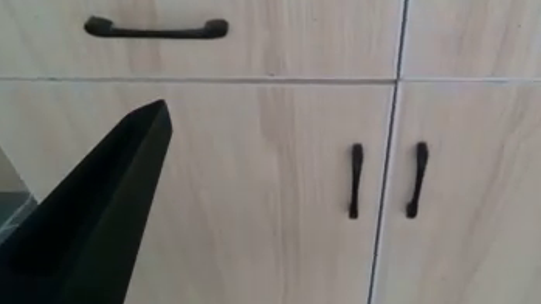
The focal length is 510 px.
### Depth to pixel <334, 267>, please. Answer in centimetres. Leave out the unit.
77.9

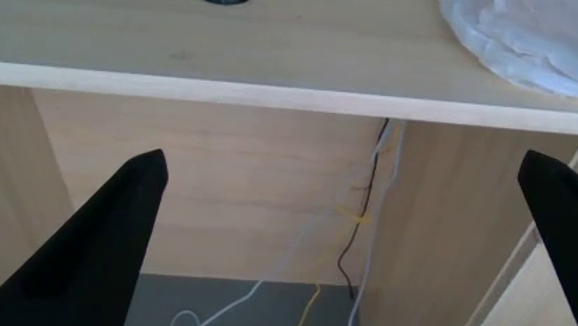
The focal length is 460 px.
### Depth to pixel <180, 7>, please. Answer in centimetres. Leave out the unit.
42.1

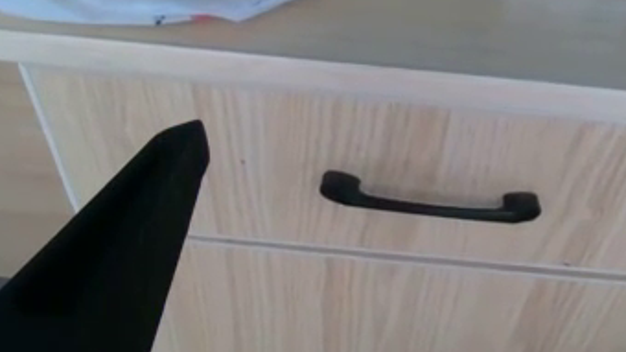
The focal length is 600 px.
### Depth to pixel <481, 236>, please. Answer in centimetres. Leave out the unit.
37.5

